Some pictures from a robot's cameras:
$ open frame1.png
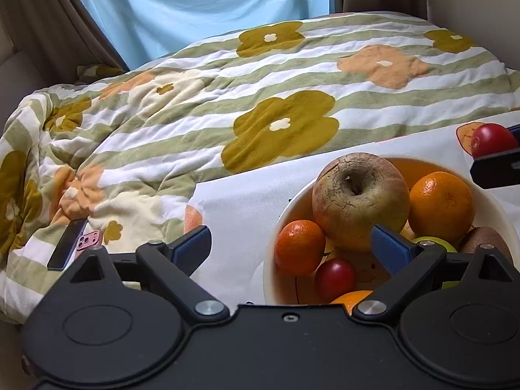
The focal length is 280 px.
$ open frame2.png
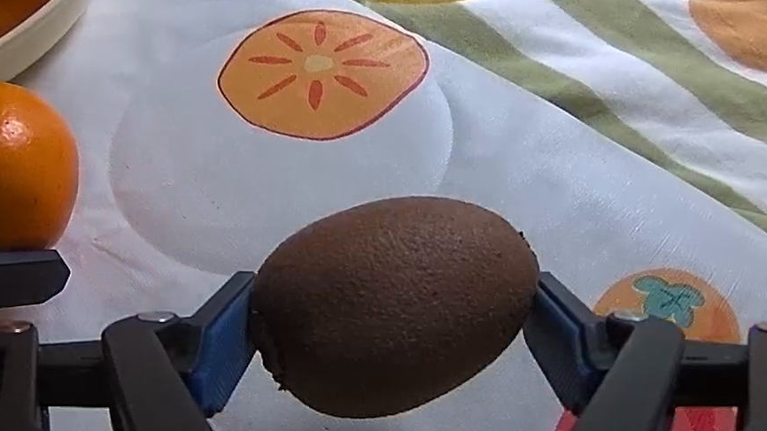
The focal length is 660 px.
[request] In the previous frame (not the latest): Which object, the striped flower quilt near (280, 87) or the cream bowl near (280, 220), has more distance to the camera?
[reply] The striped flower quilt is the more distant one.
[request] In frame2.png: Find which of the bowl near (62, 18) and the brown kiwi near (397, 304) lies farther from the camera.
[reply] Probably the bowl.
